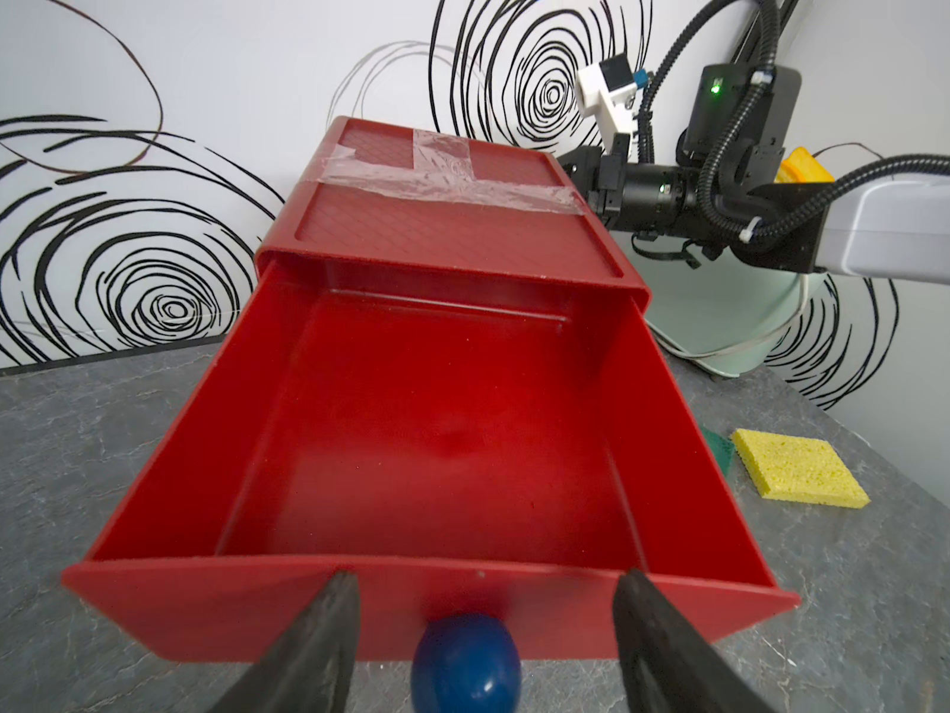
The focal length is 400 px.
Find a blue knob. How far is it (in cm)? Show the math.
Position in the image: (466, 659)
Edges: (412, 663), (519, 663)
Apparent size = 519 - 412 = 107 px
True size ≈ 3.0 cm
Distance = focal length × true size / apparent size = 400 × 3.0 / 107 = 11.2 cm
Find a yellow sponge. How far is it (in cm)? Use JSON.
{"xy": [798, 471], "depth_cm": 43.4}
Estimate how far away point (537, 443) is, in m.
0.21
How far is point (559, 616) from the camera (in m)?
0.12
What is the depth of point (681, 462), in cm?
16.4
